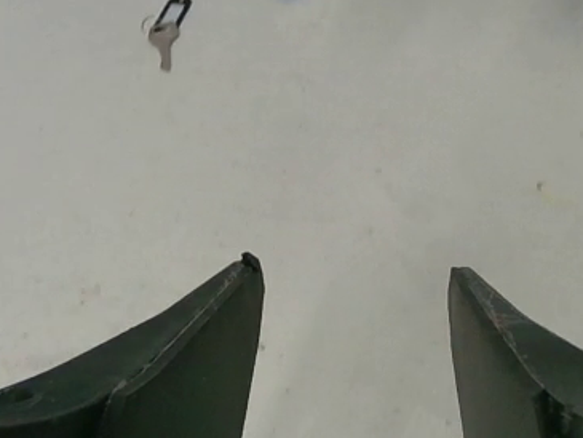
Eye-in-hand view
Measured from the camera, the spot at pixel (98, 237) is 44 cm away.
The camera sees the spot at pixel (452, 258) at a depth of 35 cm.
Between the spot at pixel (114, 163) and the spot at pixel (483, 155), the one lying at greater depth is the spot at pixel (114, 163).
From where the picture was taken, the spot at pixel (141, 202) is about 45 cm away.
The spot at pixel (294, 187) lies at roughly 41 cm from the camera.
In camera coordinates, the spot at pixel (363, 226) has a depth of 38 cm.
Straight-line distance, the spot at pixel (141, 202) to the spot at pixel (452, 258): 22 cm.
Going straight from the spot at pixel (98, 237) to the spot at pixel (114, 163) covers 6 cm.
